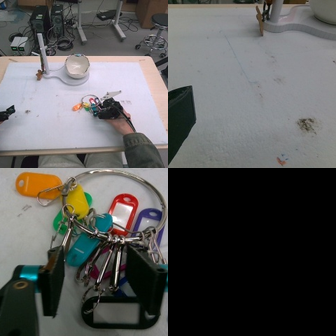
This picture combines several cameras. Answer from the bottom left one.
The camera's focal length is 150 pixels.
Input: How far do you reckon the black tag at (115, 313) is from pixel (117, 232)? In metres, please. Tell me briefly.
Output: The black tag at (115, 313) and pixel (117, 232) are 0.058 m apart.
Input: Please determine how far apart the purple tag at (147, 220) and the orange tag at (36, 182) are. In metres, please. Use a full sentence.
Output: Taking depth into account, the purple tag at (147, 220) and the orange tag at (36, 182) are 0.103 m apart.
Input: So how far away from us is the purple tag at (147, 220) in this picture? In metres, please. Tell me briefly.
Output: The depth of the purple tag at (147, 220) is 0.128 m.
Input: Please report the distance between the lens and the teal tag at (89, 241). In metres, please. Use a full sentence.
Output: Relative to the camera, the teal tag at (89, 241) sits at a depth of 0.108 m.
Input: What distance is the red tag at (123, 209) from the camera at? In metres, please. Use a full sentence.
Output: From the viewpoint of this photo, the red tag at (123, 209) is 0.133 m away.
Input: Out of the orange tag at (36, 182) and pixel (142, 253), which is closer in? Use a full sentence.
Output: From the camera's viewpoint, the closer of the orange tag at (36, 182) and pixel (142, 253) is pixel (142, 253).
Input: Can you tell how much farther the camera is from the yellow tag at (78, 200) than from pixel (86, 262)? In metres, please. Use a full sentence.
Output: The distance from the camera to the yellow tag at (78, 200) exceeds that to pixel (86, 262) by 0.023 m.
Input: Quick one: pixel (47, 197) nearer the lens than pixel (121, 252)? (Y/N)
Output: N
